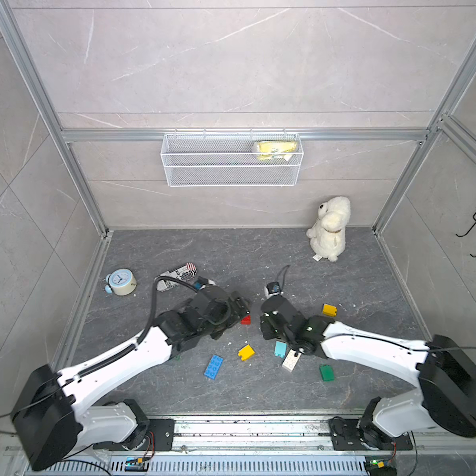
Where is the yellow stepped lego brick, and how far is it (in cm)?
(246, 352), 88.6 cm
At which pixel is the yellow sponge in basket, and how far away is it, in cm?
(264, 146), 87.0 cm
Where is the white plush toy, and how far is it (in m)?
(326, 238), 1.073 m
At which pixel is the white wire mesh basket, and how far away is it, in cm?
(257, 159), 91.4 cm
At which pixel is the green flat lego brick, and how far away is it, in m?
(327, 373), 0.843 m
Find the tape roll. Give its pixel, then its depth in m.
(121, 281), 1.012 m
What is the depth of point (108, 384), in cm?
45.9
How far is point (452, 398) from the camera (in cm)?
42.0
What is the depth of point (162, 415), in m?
0.79
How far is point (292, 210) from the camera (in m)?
1.20
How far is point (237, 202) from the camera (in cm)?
116.1
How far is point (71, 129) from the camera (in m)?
0.93
